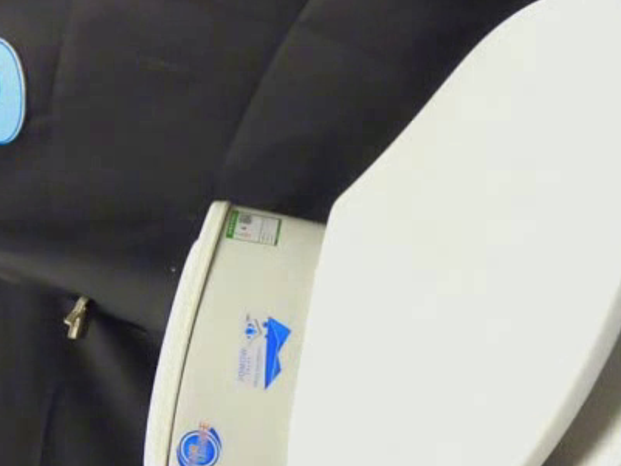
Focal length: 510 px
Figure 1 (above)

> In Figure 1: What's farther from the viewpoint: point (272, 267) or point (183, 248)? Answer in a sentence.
Of point (272, 267) and point (183, 248), the more distant from the viewpoint is point (183, 248).
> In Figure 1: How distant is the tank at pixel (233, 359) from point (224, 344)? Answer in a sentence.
The vector from point (224, 344) to the tank at pixel (233, 359) has a length of 22mm.
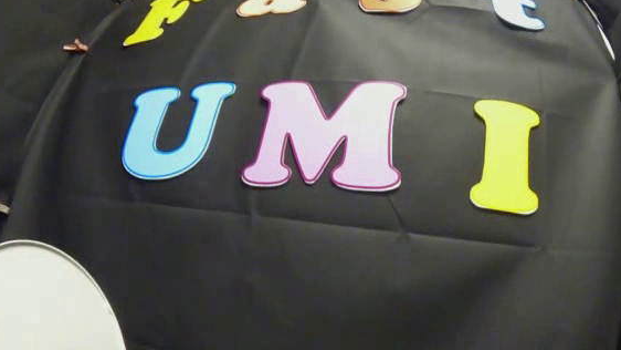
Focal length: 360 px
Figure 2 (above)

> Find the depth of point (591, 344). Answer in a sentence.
The camera is separated from point (591, 344) by 548mm.
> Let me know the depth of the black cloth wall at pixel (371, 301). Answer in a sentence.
The black cloth wall at pixel (371, 301) has a depth from the camera of 660mm.
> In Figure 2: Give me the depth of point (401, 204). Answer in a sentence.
Judging by eye, point (401, 204) is 748mm from the camera.
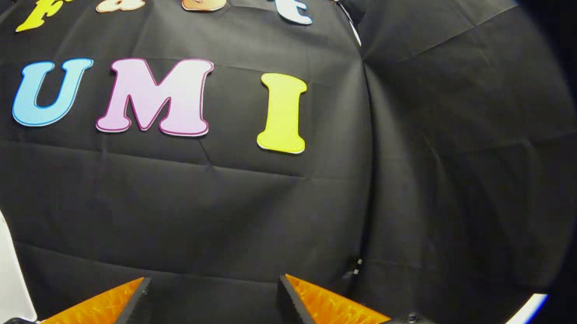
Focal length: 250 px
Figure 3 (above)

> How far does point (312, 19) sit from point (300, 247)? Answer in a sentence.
A string stretched from point (300, 247) to point (312, 19) would measure 1240mm.
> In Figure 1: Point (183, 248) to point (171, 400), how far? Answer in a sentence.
From point (183, 248) to point (171, 400) it is 753mm.
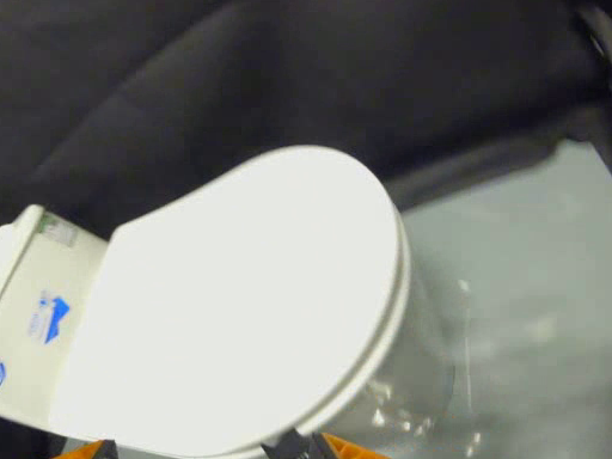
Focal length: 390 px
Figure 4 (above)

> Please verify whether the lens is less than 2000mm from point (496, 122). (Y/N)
Y
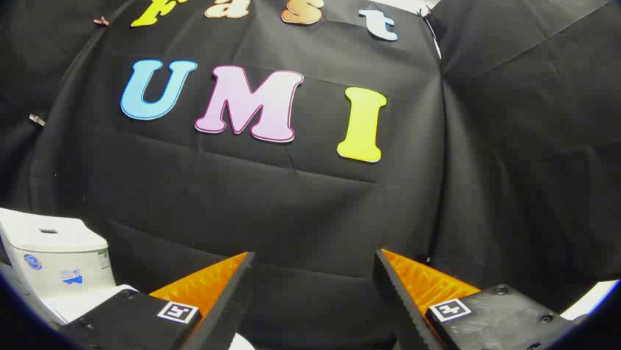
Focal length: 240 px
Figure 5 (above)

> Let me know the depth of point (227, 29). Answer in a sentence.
Seen from the camera, point (227, 29) lies at a depth of 912mm.
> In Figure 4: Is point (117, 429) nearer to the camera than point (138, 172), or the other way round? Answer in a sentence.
Between point (138, 172) and point (117, 429), the one more in the foreground is point (117, 429).
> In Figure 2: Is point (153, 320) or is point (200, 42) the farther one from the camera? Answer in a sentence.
Between point (153, 320) and point (200, 42), the more distant from the lens is point (200, 42).
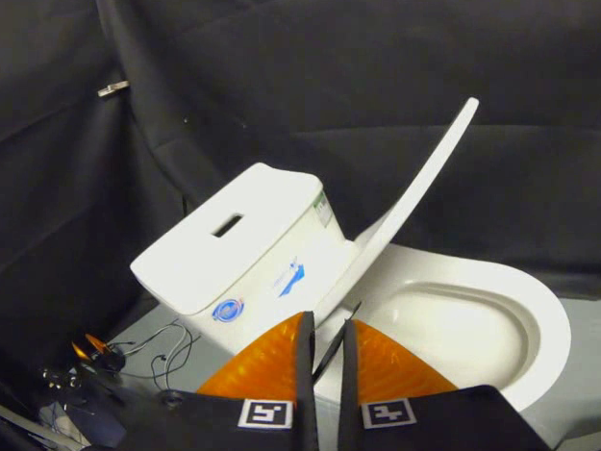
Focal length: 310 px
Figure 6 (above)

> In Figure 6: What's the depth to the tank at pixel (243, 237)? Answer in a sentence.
The distance from the camera to the tank at pixel (243, 237) is 495mm.
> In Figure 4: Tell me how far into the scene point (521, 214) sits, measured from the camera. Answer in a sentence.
Point (521, 214) lies at roughly 522mm from the camera.
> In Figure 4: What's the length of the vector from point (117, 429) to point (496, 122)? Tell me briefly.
Straight-line distance, point (117, 429) to point (496, 122): 792mm.
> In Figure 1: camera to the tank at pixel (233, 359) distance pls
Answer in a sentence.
Relative to the camera, the tank at pixel (233, 359) sits at a depth of 536mm.
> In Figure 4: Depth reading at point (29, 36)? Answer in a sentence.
Measured from the camera, point (29, 36) is 482mm away.
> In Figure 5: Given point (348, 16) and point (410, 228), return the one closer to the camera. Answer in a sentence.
Depth-wise, of point (348, 16) and point (410, 228), the nearer is point (410, 228).
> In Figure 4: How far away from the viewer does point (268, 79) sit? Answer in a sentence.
From where the picture was taken, point (268, 79) is about 610mm away.
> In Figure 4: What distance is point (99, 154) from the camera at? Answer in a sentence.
The image puts point (99, 154) at a depth of 699mm.
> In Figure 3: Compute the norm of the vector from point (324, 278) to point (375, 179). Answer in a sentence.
The real-world distance between point (324, 278) and point (375, 179) is approximately 486mm.
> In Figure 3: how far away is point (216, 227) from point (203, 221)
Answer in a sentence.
As the crow flies, point (203, 221) to point (216, 227) is 42mm.
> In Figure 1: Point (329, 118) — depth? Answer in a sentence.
Point (329, 118) has a depth from the camera of 751mm.
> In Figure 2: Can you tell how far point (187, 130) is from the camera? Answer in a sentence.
Relative to the camera, point (187, 130) sits at a depth of 985mm.
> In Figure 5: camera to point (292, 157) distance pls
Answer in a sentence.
Along the camera's viewing axis, point (292, 157) is 828mm out.
